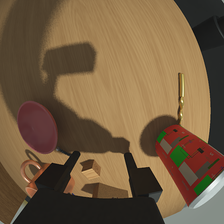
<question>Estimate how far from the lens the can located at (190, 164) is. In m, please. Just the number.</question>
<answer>0.069</answer>
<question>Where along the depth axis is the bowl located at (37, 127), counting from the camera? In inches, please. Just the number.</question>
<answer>5.8</answer>
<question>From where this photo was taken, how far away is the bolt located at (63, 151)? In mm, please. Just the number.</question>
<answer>156</answer>
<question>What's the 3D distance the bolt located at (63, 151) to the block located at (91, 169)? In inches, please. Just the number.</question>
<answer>2.4</answer>
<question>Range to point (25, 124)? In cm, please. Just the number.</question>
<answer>13.6</answer>
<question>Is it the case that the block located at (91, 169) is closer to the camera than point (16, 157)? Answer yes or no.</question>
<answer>Yes</answer>
